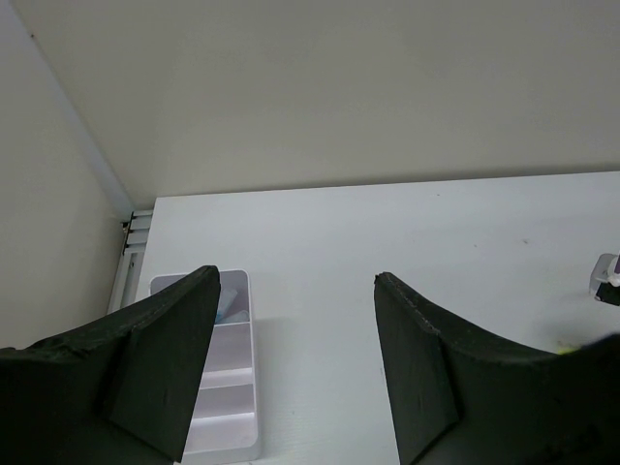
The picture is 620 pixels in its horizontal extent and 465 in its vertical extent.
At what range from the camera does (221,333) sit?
1.197 feet

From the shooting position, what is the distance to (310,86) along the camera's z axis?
0.51m

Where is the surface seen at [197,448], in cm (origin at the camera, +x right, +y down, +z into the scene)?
(-11.5, 21.5, 38.2)

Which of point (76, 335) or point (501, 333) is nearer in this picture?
point (76, 335)

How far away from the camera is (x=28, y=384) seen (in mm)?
52

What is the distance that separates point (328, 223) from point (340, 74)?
0.708 feet

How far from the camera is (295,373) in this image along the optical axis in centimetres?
44.3

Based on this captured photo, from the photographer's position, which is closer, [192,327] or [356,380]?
[192,327]

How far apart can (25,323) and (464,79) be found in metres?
0.60

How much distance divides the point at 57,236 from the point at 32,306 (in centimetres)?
9.3

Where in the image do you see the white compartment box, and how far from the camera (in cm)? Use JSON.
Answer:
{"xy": [228, 388], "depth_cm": 34.6}

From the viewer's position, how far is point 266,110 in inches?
20.77

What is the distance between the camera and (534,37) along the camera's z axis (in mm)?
484

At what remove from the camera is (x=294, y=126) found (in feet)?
1.81

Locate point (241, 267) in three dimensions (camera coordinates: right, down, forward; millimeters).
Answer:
(-96, 45, 537)

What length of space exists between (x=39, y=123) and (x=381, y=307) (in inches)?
18.61

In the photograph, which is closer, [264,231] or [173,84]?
[173,84]

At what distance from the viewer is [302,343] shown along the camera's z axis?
46.7 cm
